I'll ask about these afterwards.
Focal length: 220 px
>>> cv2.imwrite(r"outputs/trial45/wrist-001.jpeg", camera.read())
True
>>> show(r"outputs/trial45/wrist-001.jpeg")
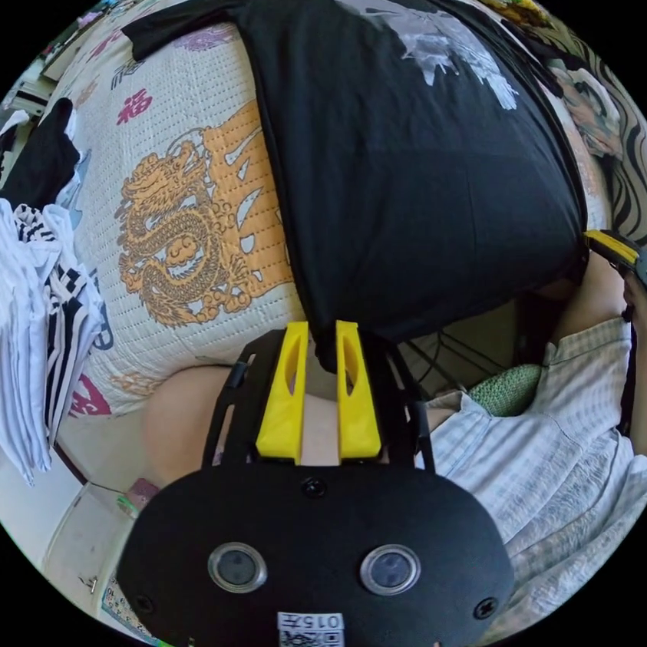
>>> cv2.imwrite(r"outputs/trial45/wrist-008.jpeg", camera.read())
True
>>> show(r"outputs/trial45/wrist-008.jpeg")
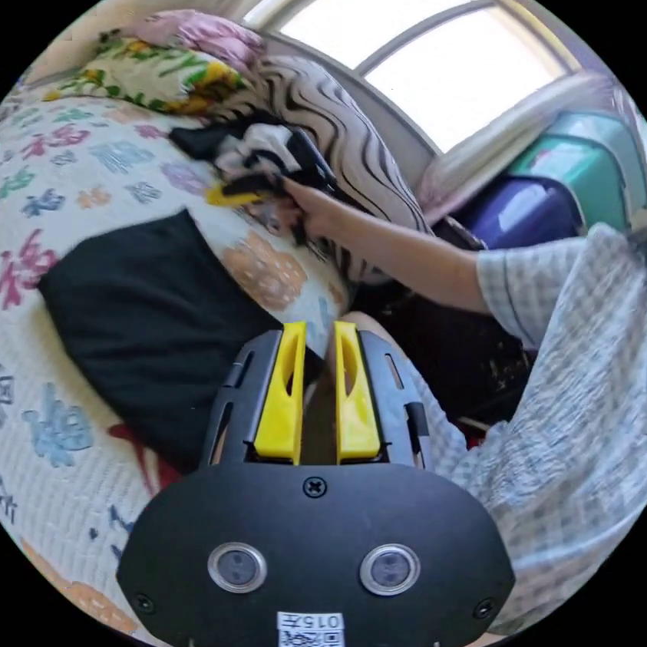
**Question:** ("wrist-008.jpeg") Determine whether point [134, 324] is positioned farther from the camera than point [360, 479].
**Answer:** yes

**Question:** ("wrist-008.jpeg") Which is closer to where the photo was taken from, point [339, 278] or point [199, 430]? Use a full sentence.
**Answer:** Looking at point [339, 278] and point [199, 430], the camera sits closer to point [199, 430].

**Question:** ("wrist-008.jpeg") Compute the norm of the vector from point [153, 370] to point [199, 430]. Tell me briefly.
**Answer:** The distance of point [153, 370] from point [199, 430] is about 4.2 inches.

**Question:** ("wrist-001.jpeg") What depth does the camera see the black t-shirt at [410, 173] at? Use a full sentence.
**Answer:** The distance between the lens and the black t-shirt at [410, 173] is 7.1 inches.

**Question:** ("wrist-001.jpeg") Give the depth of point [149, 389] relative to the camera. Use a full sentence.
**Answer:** Relative to the camera, point [149, 389] sits at a depth of 10.0 inches.

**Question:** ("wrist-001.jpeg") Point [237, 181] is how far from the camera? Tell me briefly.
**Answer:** The scene depth at point [237, 181] is 6.8 inches.

